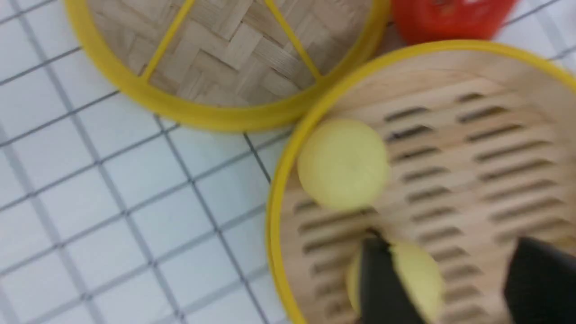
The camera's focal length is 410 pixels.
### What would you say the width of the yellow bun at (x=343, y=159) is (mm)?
55 millimetres

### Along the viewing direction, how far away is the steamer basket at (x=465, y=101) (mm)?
283 millimetres

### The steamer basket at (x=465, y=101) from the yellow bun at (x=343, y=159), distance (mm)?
109 millimetres

